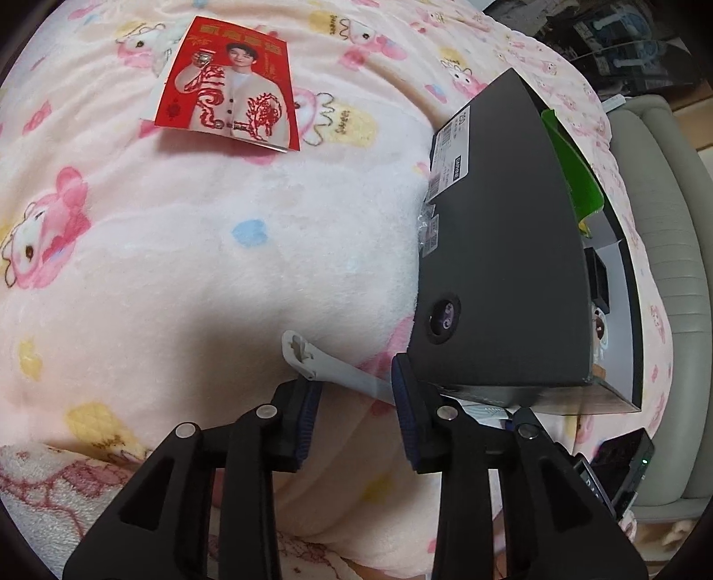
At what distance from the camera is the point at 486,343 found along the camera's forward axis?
94 mm

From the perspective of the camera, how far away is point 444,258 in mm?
134

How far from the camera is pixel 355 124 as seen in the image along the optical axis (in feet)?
0.522

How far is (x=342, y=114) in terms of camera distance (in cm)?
15.6

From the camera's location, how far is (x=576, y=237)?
0.071 meters

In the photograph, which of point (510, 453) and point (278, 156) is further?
point (278, 156)

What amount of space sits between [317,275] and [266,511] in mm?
101

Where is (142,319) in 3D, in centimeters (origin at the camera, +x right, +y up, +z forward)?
(-8.8, -1.1, 9.0)

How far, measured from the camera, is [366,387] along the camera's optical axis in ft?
0.401

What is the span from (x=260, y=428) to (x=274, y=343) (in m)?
0.047

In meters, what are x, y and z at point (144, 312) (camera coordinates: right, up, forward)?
(-0.088, -0.008, 0.090)

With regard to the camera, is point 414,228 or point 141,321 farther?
point 414,228

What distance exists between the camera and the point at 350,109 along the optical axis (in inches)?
6.28

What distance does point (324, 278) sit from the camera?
13.0 cm

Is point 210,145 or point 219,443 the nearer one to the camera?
point 219,443

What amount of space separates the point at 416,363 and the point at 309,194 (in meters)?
0.101

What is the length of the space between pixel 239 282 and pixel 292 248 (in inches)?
1.19

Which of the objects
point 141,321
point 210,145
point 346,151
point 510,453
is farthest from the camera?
point 346,151

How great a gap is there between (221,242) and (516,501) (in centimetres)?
14.5

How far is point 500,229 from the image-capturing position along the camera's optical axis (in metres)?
0.105

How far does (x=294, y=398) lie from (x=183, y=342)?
0.053 m

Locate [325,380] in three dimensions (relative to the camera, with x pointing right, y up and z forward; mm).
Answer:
(-12, -36, 111)

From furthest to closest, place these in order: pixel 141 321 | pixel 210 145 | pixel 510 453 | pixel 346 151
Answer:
pixel 346 151
pixel 210 145
pixel 141 321
pixel 510 453
